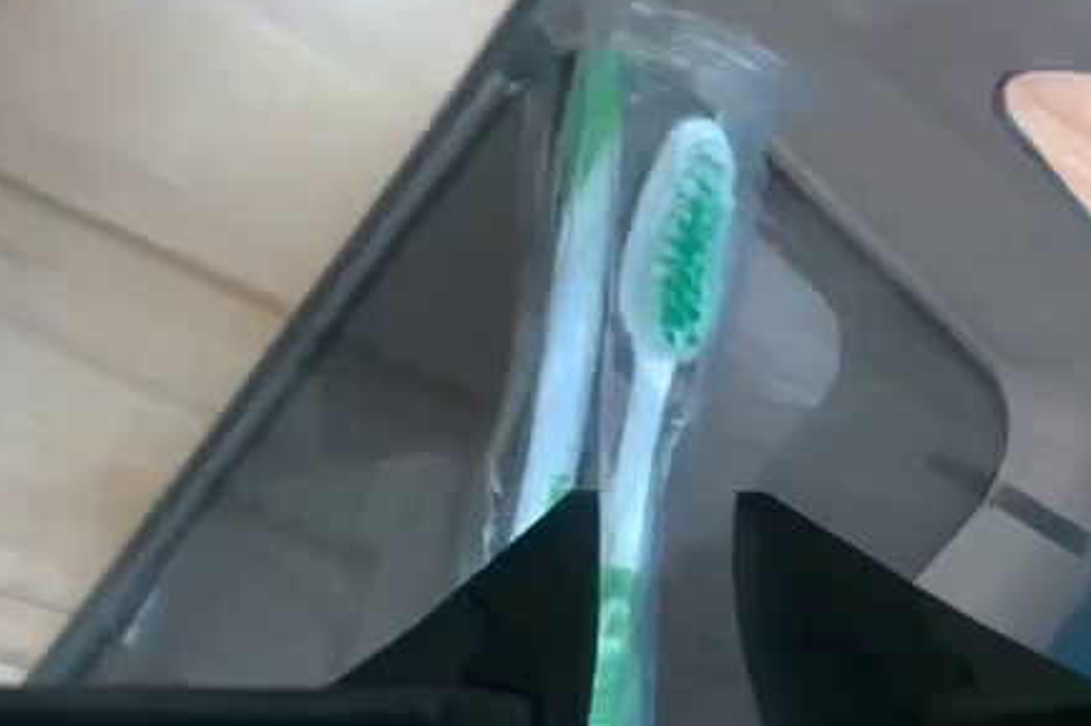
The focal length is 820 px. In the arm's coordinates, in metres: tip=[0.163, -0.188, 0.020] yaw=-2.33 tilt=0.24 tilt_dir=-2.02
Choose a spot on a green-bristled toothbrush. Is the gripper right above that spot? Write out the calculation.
Green-bristled toothbrush: at (677, 244)
Spot straight below the gripper: (629, 468)
Offset right in the image ≈ 0.006 m
Offset up in the image ≈ 0.035 m
Image right, in the arm's axes = (cos(yaw), sin(yaw)) = (cos(-2.33), sin(-2.33)) = (-0.688, -0.725)
Image up, in the arm's axes = (-sin(yaw), cos(yaw)) = (0.725, -0.688)
Move = offset right × image right + offset up × image up = 0.006 × (-0.688, -0.725) + 0.035 × (0.725, -0.688) = (0.021, -0.028) m
Goal = tip + move = (0.163, -0.188) + (0.021, -0.028) = (0.184, -0.216) m
Length of the move = √(0.021² + (-0.028)²) = 0.035 m
Lined up (within 0.02 m)? 0.035 ≥ 0.02, so no
